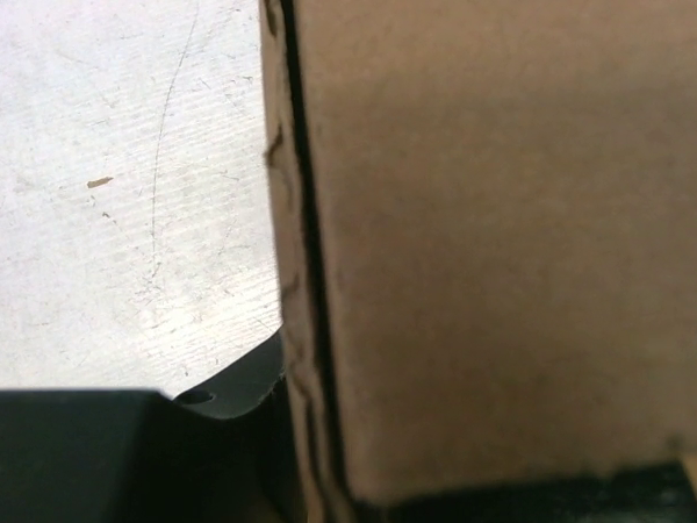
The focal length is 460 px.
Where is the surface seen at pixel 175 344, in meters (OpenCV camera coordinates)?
(-0.080, 0.038, 0.210)

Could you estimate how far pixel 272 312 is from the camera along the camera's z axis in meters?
0.21

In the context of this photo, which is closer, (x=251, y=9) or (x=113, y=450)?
(x=113, y=450)

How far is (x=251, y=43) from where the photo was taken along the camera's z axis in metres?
0.23

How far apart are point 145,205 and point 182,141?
36 millimetres

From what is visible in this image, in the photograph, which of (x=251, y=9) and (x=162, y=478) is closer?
(x=162, y=478)

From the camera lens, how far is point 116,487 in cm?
3.1

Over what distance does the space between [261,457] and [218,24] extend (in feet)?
0.78

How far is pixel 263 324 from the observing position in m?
0.21

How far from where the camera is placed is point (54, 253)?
0.709 feet

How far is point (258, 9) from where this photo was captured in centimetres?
23.7

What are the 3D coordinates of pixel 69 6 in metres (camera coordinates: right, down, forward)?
(-0.146, -0.133, 0.236)

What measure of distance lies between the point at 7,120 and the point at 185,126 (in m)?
0.09

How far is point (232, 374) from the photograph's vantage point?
0.09 m

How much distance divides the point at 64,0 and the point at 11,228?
0.12m

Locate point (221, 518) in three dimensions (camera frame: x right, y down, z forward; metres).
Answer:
(-0.015, 0.031, 0.054)

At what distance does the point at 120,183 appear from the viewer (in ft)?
0.73

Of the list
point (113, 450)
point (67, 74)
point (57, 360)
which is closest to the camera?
point (113, 450)

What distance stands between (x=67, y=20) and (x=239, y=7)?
0.09m

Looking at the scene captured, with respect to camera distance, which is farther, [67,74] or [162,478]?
[67,74]

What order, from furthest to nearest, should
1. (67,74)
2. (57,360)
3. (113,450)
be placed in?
(67,74)
(57,360)
(113,450)

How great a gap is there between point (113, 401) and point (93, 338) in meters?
0.20

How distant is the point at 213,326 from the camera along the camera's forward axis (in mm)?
212
